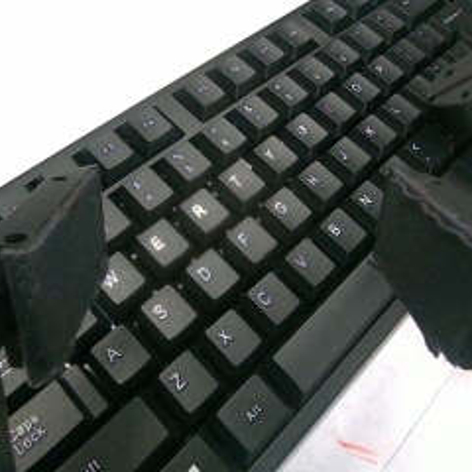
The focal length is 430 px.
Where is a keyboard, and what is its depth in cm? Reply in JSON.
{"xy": [242, 317], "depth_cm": 13.7}
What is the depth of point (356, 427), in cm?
14.2
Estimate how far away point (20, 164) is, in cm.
17.2
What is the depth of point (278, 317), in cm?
13.6
